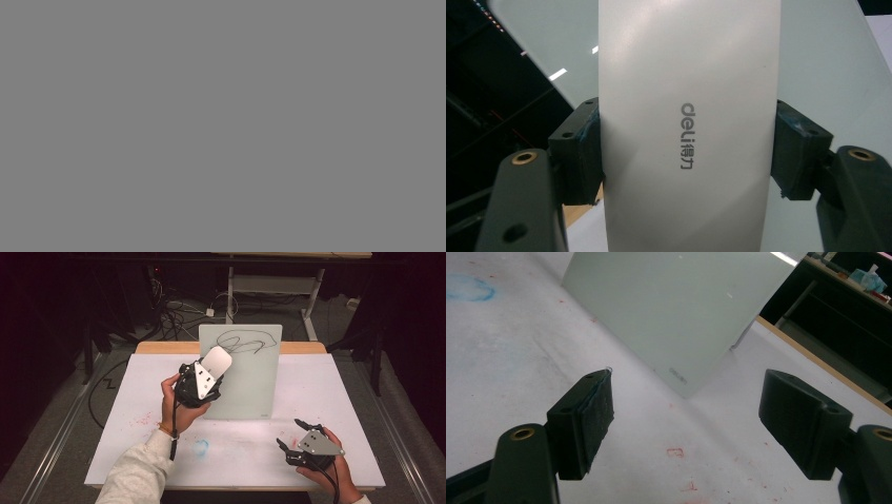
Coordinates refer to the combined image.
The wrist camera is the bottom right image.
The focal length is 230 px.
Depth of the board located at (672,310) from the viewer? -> approximately 22.0 cm
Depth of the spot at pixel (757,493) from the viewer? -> approximately 18.2 cm
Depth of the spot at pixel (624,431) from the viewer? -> approximately 17.7 cm
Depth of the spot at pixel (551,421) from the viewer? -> approximately 6.5 cm
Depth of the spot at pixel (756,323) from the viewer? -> approximately 43.4 cm
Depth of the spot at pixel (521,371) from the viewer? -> approximately 17.9 cm
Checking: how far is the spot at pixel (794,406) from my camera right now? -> approximately 8.2 cm
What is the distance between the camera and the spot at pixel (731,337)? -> approximately 19.8 cm
